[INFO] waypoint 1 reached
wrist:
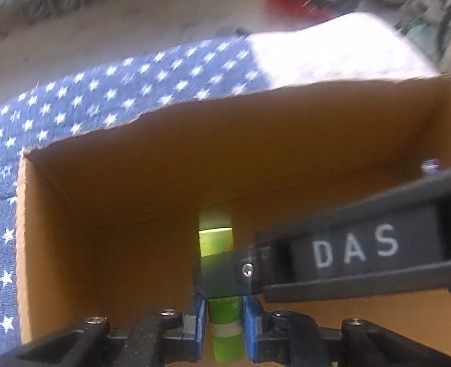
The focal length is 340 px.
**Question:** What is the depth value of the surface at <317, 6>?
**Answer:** The camera's distance to the surface at <317, 6> comes out to 95.8 cm.

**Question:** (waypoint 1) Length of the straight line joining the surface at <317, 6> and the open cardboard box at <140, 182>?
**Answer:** Measured point to point, the surface at <317, 6> and the open cardboard box at <140, 182> are 99.5 cm apart.

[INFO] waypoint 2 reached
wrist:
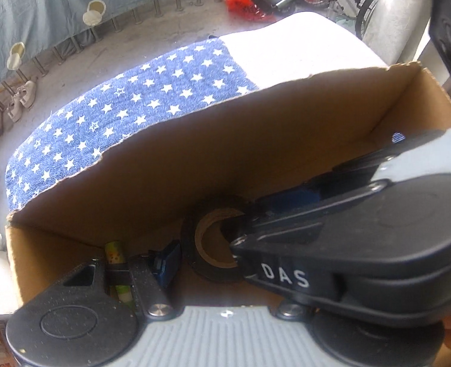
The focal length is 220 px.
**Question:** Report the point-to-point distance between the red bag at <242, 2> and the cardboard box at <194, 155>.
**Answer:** From the red bag at <242, 2> to the cardboard box at <194, 155> it is 127.5 cm.

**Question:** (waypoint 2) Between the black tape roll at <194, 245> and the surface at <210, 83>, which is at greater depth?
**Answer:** Between the surface at <210, 83> and the black tape roll at <194, 245>, the one that lies farther from the camera is the surface at <210, 83>.

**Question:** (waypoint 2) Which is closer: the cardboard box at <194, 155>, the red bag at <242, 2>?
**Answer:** Of the cardboard box at <194, 155> and the red bag at <242, 2>, the lower depth value goes to the cardboard box.

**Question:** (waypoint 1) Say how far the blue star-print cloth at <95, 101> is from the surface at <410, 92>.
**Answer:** From the blue star-print cloth at <95, 101> to the surface at <410, 92> it is 31.1 cm.

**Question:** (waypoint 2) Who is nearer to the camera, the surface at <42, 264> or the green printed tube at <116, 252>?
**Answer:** The nearer to the camera, of the surface at <42, 264> and the green printed tube at <116, 252>, is the surface at <42, 264>.

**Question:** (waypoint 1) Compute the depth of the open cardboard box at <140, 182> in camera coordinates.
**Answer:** From the lens, the open cardboard box at <140, 182> is about 23.3 cm away.

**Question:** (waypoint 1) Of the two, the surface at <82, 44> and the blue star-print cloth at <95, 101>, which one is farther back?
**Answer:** For the surface at <82, 44> versus the blue star-print cloth at <95, 101>, the deeper object is the surface at <82, 44>.

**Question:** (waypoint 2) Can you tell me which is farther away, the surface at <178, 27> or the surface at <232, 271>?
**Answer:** Of the surface at <178, 27> and the surface at <232, 271>, the one sitting further away is the surface at <178, 27>.

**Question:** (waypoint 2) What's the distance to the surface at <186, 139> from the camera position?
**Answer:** In camera coordinates, the surface at <186, 139> has a depth of 10.6 cm.

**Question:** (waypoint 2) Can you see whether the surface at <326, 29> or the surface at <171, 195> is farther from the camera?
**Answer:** Of the surface at <326, 29> and the surface at <171, 195>, the one sitting further away is the surface at <326, 29>.

